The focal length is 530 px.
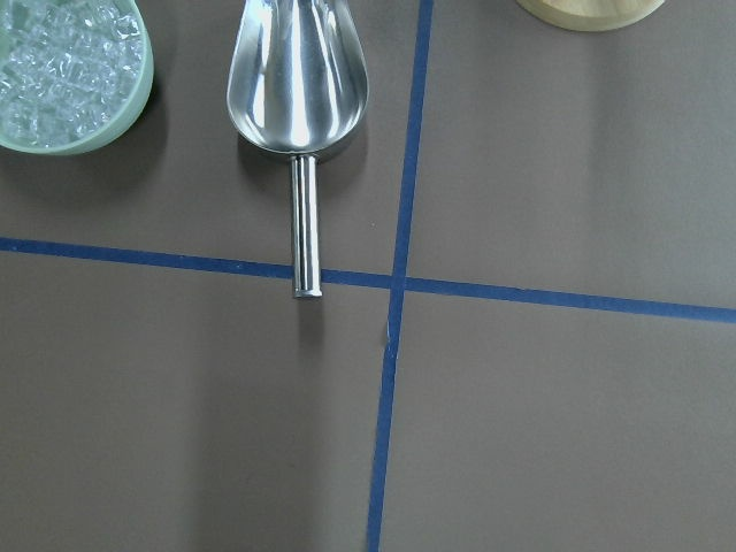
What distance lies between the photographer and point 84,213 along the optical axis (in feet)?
1.301

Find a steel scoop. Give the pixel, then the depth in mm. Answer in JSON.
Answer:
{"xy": [297, 79], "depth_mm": 375}

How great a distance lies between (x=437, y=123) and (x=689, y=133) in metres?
0.186

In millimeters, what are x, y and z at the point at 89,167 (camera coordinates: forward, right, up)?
(399, -210, 80)

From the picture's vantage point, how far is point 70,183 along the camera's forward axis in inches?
15.68

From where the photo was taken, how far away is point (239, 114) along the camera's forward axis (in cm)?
36.0

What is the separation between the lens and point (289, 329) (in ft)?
1.271

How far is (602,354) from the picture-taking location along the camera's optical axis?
1.253 feet

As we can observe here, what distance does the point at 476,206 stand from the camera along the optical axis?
1.284ft

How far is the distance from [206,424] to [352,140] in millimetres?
233

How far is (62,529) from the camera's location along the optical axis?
379 mm

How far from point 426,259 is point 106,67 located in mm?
259

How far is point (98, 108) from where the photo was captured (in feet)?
1.181

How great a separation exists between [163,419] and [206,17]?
0.302 meters

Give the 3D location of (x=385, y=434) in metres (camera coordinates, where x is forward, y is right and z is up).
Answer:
(0.380, 0.012, -0.114)
